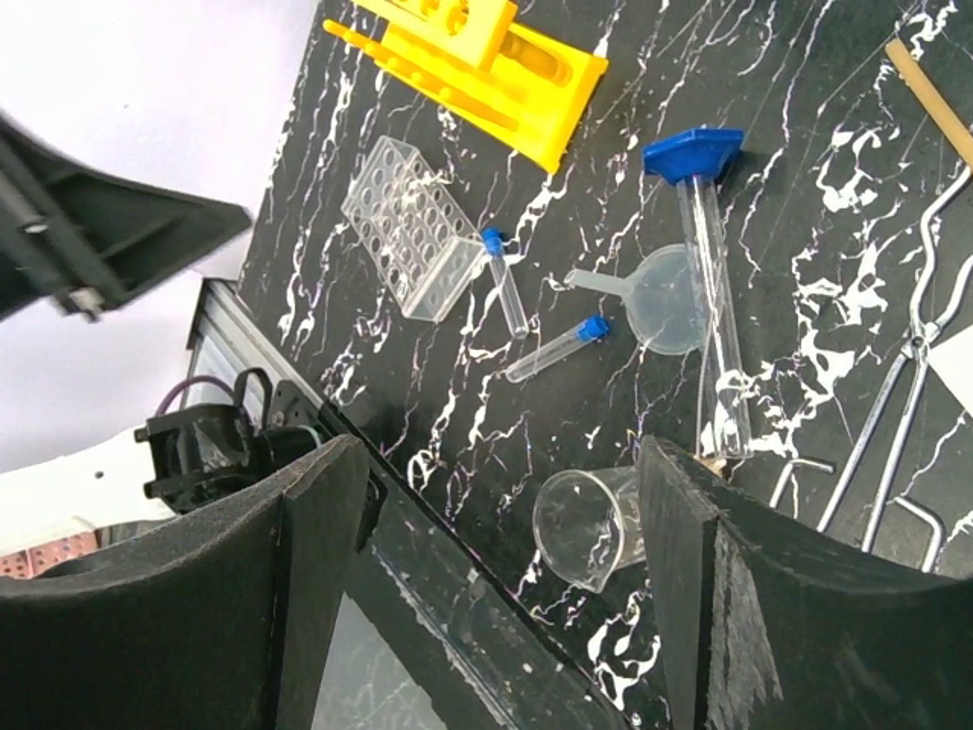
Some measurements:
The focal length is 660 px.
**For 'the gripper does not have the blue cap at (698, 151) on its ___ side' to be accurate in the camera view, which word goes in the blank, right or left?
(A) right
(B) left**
(B) left

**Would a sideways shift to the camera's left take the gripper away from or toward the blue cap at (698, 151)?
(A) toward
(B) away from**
(B) away from

